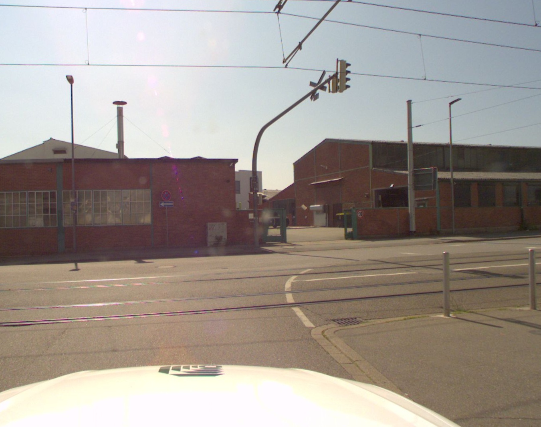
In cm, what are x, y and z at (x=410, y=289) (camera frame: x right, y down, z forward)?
(264, 150, 850)

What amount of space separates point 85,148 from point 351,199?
1006 inches

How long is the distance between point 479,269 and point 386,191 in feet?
99.1

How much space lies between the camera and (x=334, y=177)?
40443 millimetres

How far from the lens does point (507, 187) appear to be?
3362cm

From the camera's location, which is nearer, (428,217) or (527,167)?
(428,217)

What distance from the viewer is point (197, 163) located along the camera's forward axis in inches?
882

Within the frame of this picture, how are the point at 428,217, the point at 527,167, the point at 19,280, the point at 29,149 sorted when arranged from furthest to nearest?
the point at 527,167, the point at 29,149, the point at 428,217, the point at 19,280

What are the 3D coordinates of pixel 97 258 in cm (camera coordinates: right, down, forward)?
(-818, 211, 1709)

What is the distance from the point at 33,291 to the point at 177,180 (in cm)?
1441

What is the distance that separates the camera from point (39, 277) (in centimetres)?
1026

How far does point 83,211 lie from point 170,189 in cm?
508

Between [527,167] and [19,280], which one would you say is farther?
[527,167]

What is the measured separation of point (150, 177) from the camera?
2131cm

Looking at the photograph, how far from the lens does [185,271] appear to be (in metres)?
11.9

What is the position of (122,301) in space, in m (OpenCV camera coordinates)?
(-2.90, 1.69, 7.10)

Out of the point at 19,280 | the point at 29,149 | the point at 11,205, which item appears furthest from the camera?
the point at 29,149

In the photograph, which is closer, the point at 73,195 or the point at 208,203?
the point at 73,195

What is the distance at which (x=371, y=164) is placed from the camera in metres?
36.1

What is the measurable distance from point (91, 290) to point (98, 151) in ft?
99.6

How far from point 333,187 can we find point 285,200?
8.62m

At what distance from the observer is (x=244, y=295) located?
7682 millimetres

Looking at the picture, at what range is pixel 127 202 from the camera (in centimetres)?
2077
